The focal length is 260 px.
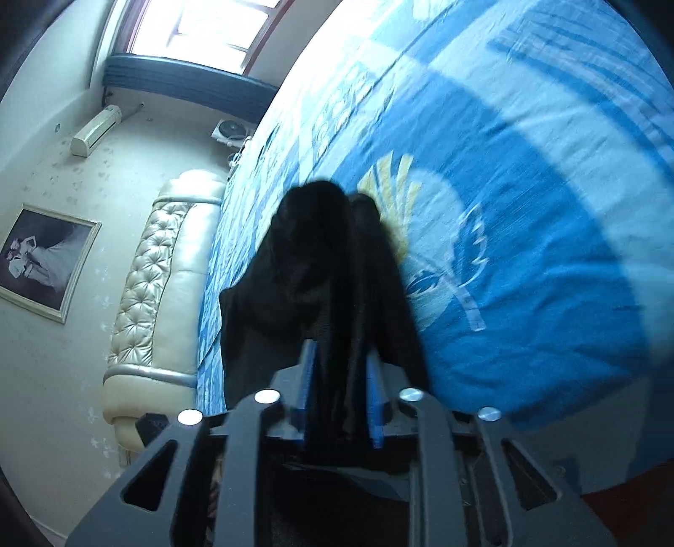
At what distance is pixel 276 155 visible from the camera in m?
0.56

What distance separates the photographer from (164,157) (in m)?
1.87

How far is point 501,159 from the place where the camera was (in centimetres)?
9.7

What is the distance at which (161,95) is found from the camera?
1806 millimetres

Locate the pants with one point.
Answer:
(319, 261)

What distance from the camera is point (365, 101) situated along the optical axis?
0.23 metres

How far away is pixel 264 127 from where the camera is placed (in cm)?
100.1

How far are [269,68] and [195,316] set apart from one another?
259.5cm

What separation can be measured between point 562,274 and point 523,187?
0.138ft

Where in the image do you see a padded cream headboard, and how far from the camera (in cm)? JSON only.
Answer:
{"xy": [164, 269], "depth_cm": 127.2}

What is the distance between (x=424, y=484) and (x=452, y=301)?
0.283ft

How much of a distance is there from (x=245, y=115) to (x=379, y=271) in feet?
10.18

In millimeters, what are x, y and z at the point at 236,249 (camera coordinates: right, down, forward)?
(-296, -92, 685)

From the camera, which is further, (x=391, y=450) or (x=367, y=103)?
(x=367, y=103)

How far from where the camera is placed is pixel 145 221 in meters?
1.55

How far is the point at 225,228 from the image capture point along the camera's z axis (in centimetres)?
117.3

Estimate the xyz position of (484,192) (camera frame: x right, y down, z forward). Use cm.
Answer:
(6.8, -4.3, 10.5)

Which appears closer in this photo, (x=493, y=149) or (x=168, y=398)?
(x=493, y=149)
